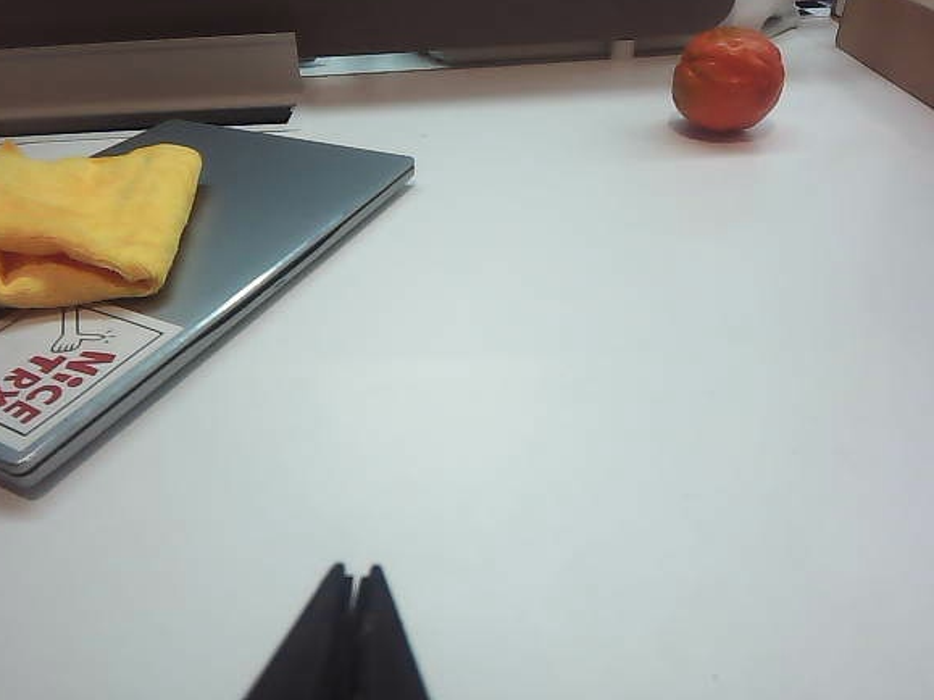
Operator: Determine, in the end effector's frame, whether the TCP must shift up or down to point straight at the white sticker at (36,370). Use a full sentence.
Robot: In the gripper's own frame, pointing straight at the white sticker at (36,370) requires the gripper to move down.
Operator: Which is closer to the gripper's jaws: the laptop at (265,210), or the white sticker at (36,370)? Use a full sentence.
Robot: Between the laptop at (265,210) and the white sticker at (36,370), the closer to the fingers is the white sticker.
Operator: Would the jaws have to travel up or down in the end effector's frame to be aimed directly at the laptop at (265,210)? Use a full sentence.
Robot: To aim directly at the laptop at (265,210), the end effector must shift, in its own frame, down.
